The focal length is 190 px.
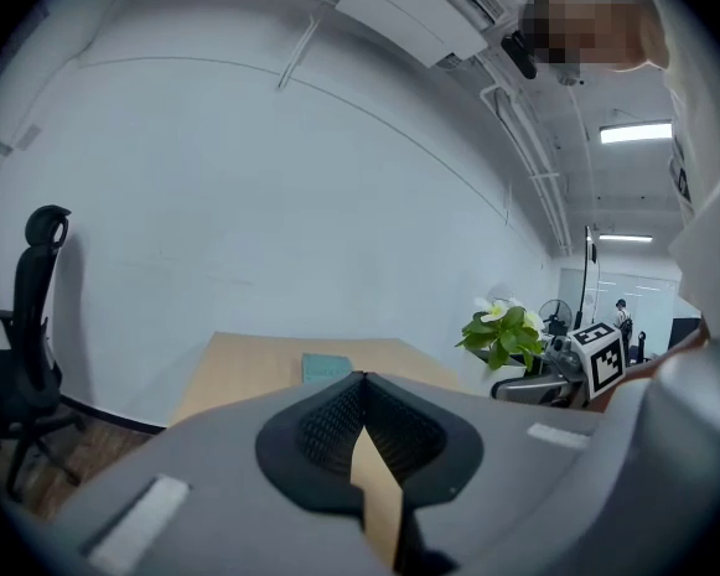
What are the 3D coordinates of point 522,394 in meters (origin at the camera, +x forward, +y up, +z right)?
(0.160, -0.125, 0.189)

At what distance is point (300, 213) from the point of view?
816 mm

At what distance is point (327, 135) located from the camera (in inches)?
31.86

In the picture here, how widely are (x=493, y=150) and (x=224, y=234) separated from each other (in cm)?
276.0

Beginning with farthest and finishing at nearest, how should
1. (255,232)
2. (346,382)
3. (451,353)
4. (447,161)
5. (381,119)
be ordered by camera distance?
1. (451,353)
2. (447,161)
3. (381,119)
4. (255,232)
5. (346,382)

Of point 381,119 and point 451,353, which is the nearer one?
point 381,119

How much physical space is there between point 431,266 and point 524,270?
233.2cm

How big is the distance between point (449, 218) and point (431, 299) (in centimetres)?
63.5

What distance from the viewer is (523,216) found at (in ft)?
7.141

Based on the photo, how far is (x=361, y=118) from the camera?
34.44 inches

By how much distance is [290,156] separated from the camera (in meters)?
0.748

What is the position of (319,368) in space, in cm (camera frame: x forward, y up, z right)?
(54.7, -24.9, -12.6)

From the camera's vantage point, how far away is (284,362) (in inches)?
23.43

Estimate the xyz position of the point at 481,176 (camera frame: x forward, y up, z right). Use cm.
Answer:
(150.9, 111.0, 120.9)

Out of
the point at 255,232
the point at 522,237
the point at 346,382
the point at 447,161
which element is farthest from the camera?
the point at 522,237

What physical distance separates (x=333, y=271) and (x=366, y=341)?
41.4 centimetres

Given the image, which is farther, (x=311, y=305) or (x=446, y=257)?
(x=446, y=257)

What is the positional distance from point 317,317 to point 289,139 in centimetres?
89.5

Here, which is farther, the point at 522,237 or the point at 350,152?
the point at 522,237

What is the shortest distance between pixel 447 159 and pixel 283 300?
158.1cm

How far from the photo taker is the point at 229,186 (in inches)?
25.59

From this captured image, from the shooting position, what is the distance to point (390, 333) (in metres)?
1.157

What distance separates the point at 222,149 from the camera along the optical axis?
59.7 centimetres
